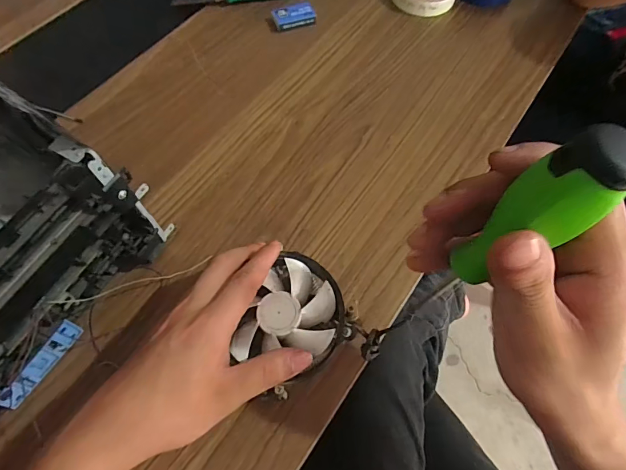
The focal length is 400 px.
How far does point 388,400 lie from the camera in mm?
391

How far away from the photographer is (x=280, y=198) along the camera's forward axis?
40.5cm

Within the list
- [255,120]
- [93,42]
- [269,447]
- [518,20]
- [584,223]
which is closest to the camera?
[584,223]

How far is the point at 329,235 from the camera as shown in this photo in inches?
15.32

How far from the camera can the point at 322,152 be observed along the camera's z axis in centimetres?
43.0

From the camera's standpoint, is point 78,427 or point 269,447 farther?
point 269,447

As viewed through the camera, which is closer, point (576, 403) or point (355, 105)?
point (576, 403)

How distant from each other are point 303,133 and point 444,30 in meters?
0.247

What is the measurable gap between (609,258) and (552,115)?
76.1 centimetres

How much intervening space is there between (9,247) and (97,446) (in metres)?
0.125

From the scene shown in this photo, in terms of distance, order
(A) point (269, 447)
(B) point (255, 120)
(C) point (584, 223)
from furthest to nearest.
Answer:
(B) point (255, 120) → (A) point (269, 447) → (C) point (584, 223)

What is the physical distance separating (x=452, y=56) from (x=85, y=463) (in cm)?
53.1

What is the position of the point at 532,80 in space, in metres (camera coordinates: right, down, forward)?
(0.264, -0.186, 0.475)

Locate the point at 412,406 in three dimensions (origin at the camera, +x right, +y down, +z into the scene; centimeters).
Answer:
(10.0, 17.3, 40.3)

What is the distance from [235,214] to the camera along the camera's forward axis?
1.306 ft

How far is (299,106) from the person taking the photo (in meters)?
0.458

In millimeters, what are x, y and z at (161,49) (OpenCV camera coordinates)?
(-190, -233, 500)

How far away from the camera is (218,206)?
40.1cm

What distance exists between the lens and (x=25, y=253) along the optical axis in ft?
0.815

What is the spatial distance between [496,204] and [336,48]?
0.393m

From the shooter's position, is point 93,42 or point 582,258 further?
point 93,42

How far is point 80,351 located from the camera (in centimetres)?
33.8

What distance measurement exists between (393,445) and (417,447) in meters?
0.038
